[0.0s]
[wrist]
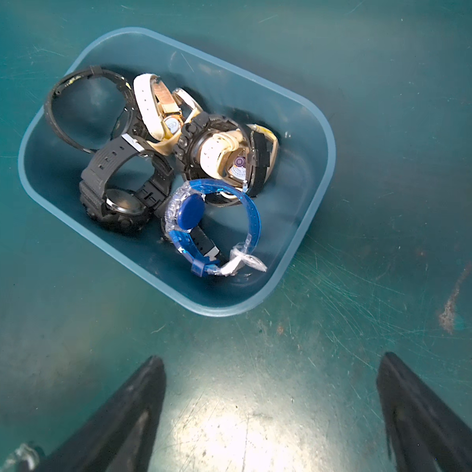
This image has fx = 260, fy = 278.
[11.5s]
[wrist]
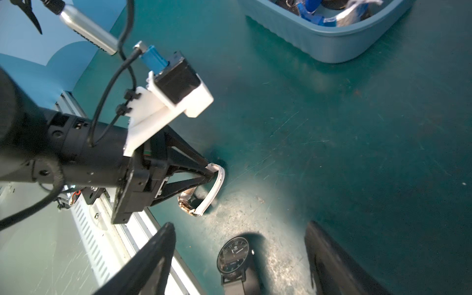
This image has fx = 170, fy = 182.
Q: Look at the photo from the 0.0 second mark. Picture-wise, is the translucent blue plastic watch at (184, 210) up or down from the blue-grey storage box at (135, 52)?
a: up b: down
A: b
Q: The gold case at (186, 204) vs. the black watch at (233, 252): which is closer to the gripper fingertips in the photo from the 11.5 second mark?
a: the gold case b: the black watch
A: b
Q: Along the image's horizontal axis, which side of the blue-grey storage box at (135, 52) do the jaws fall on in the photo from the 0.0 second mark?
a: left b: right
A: b
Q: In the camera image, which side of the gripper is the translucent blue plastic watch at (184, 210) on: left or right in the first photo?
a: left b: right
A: a
